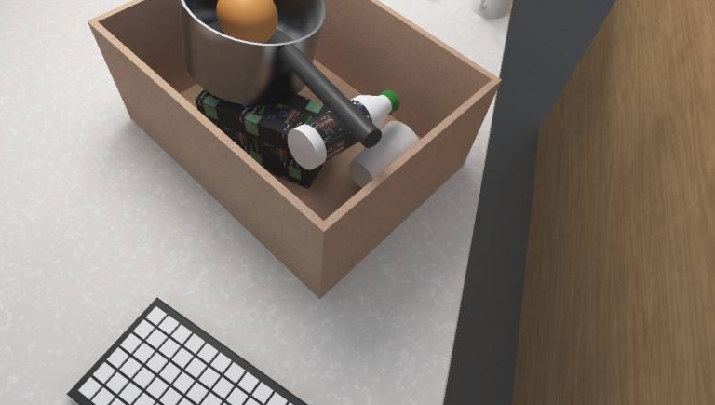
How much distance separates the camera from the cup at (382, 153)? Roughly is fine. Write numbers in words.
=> Sixty-five centimetres
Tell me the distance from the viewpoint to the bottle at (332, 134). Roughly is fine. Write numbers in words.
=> Fifty-six centimetres
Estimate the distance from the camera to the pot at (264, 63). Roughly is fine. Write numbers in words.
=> Fifty-six centimetres
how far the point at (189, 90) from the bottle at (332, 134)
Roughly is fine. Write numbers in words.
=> Thirty-two centimetres
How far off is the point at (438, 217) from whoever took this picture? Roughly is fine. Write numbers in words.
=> Sixty-eight centimetres
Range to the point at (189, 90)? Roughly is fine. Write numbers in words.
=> Seventy-six centimetres
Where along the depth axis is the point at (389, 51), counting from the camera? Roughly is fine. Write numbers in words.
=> Sixty-eight centimetres
